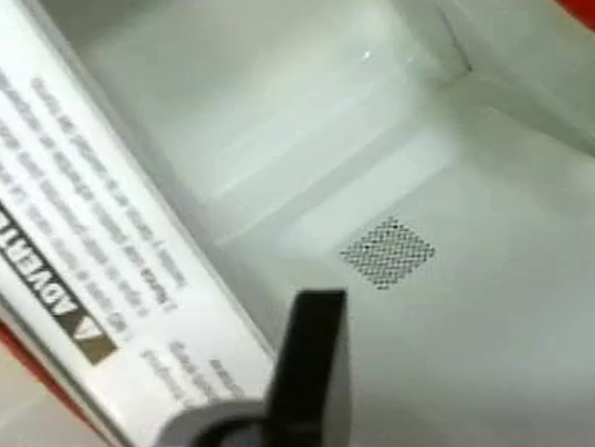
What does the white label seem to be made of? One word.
Paper

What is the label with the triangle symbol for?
It is used to warn people about safety hazards.

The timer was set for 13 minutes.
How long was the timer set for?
The timer was set for 13 minutes.

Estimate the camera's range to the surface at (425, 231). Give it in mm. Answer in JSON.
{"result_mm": 622}

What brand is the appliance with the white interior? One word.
Unknown

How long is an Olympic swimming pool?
50 metres

